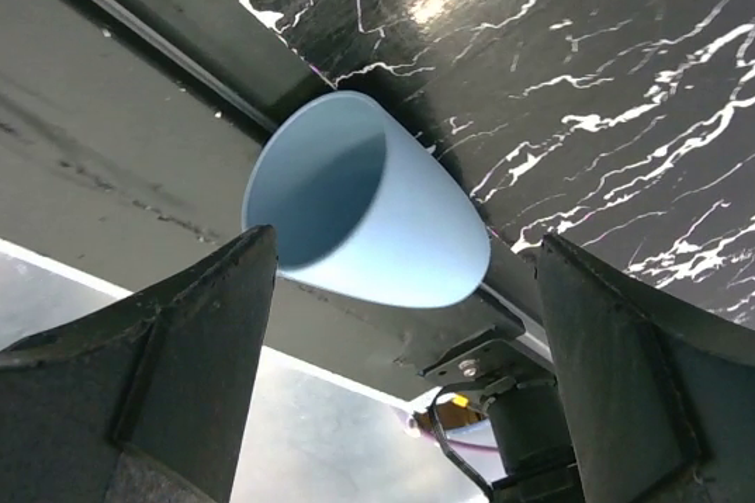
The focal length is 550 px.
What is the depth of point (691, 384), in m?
0.068
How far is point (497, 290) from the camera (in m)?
0.374
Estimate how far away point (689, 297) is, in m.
0.431
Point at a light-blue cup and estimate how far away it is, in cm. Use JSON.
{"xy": [376, 224], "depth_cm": 19.5}
